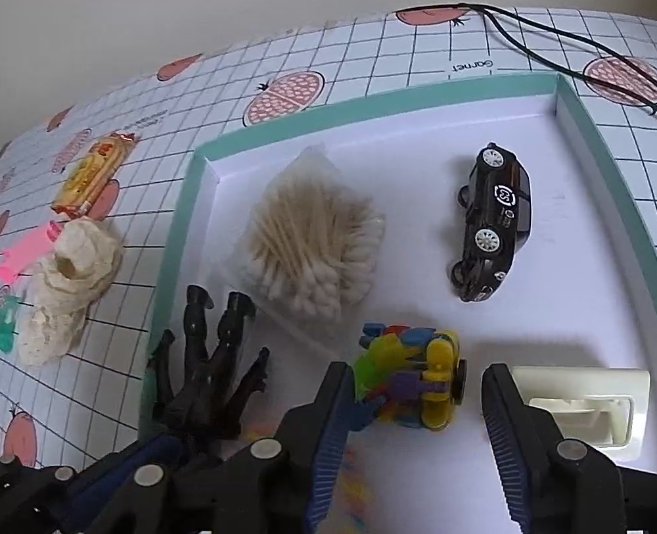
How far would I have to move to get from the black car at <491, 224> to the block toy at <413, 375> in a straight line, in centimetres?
Roughly 6.7 cm in a straight line.
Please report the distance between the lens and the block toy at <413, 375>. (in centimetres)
About 13.0 cm.
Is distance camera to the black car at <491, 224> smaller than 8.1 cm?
no
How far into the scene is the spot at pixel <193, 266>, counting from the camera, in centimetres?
The spot at pixel <193, 266> sits about 22.8 cm away.
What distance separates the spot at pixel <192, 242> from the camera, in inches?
Close to 9.1 in.
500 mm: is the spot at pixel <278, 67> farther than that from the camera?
no
